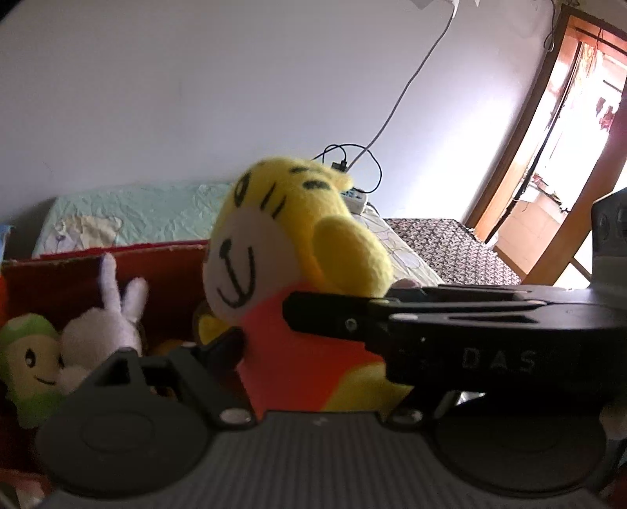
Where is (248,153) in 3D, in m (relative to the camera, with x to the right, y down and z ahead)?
(-0.170, -0.244, 0.613)

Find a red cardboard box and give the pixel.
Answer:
(59, 282)

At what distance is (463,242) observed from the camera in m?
1.12

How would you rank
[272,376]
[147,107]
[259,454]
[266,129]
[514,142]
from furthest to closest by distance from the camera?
[514,142], [266,129], [147,107], [272,376], [259,454]

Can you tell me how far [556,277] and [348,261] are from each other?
1518mm

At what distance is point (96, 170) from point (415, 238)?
3.153ft

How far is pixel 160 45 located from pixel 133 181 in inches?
11.23

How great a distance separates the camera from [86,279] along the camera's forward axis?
0.20 metres

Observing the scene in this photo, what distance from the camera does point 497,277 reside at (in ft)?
3.28

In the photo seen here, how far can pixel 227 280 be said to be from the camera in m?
0.14

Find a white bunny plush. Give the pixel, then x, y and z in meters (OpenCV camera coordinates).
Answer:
(106, 325), at (-0.163, 0.048, 0.171)

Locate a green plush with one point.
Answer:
(28,352)

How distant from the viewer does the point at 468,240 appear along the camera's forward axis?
1159mm

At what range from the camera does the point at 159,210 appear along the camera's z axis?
477 mm

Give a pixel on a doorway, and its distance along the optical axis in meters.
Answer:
(560,157), 1.681 meters

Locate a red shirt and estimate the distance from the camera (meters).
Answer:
(294, 365), 0.120 meters

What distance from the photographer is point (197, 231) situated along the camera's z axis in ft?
1.54

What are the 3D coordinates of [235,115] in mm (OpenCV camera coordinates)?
(-183, -305, 537)

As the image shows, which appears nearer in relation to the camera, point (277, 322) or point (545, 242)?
point (277, 322)

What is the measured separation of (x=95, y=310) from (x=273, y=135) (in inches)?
21.69

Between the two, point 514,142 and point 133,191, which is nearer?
point 133,191

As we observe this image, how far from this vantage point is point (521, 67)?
82.9cm
